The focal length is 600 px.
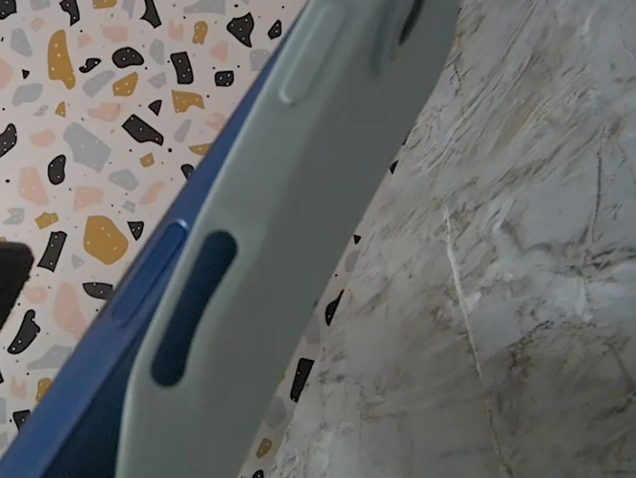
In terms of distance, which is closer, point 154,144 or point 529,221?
point 529,221

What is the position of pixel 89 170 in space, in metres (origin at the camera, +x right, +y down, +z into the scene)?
(-0.308, -0.086, 0.760)

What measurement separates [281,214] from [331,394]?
621mm

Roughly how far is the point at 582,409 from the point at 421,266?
25.0 cm

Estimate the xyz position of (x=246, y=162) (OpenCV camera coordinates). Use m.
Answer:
(-0.011, -0.011, 0.093)

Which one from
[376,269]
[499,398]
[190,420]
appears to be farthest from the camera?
[376,269]

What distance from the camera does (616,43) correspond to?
52.8 centimetres

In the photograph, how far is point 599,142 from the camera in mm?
497

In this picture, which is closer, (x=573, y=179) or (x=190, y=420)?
(x=190, y=420)

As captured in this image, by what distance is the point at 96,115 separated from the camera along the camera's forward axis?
0.763 metres

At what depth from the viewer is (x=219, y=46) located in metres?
0.811

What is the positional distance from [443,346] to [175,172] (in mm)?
412

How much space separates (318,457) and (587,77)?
1.339 ft

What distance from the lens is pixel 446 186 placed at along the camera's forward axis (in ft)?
2.195

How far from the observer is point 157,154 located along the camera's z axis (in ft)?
2.585

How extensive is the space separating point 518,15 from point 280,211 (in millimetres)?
658

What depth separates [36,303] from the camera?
2.428 feet

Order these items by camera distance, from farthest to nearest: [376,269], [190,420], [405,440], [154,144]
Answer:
[154,144] → [376,269] → [405,440] → [190,420]

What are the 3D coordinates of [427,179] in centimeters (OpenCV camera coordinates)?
(11.0, -6.3, 71.0)

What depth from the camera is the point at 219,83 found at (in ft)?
2.664

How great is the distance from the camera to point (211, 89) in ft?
2.654

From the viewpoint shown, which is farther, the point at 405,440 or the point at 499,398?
the point at 405,440

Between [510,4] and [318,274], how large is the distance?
67.8 cm
